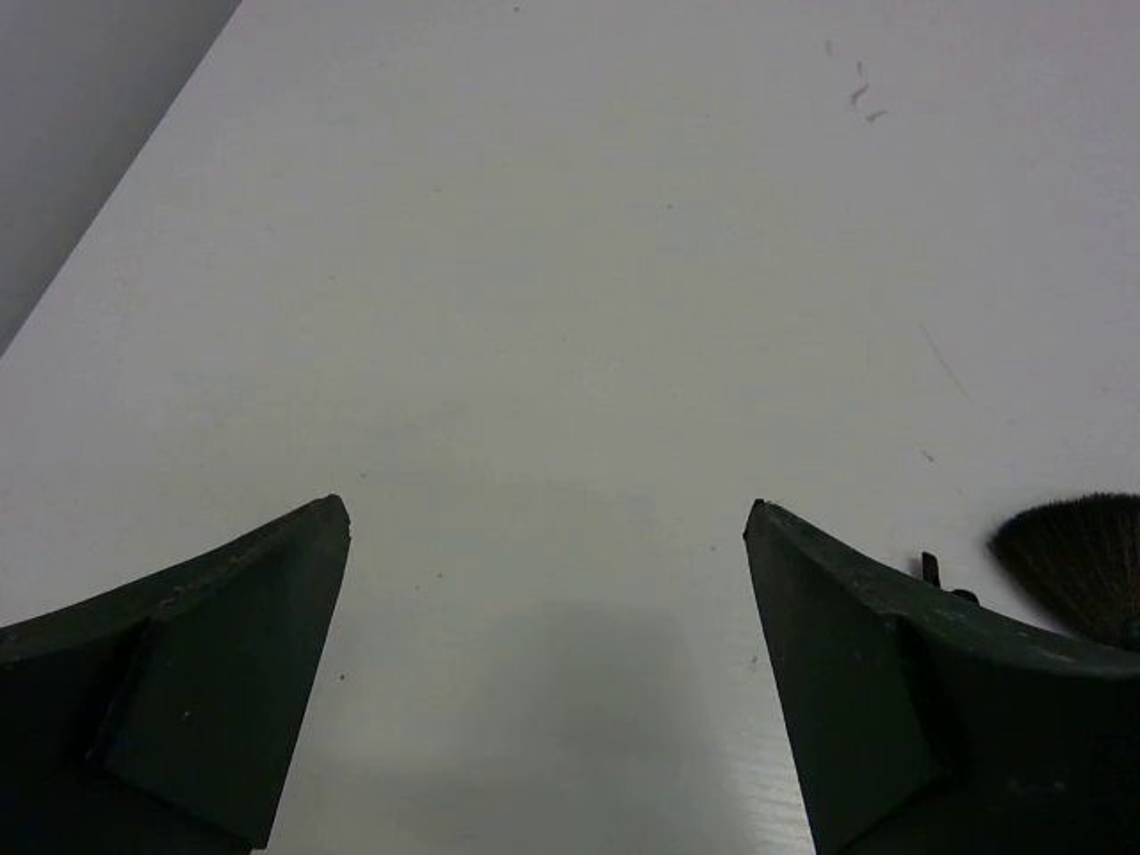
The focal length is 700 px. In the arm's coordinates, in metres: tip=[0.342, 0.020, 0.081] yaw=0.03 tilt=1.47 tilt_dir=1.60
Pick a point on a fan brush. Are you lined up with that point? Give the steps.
Fan brush: at (1071, 551)
Going straight down, the gripper lands at: (570, 631)
Gap right in the image: about 0.153 m
Gap up in the image: about 0.016 m
Image right, in the arm's axes = (cos(yaw), sin(yaw)) = (cos(0.03), sin(0.03)) = (1.000, 0.030)
Image up, in the arm's axes = (-sin(yaw), cos(yaw)) = (-0.030, 1.000)
Move = gap right * image right + gap up * image up = 0.153 * (1.000, 0.030) + 0.016 * (-0.030, 1.000) = (0.153, 0.021) m
Goal = tip + move = (0.342, 0.020) + (0.153, 0.021) = (0.495, 0.041) m
Distance to move = sqrt(0.153^2 + 0.021^2) = 0.154 m
Lined up (within 0.02 m)? 0.154 >= 0.02, so no
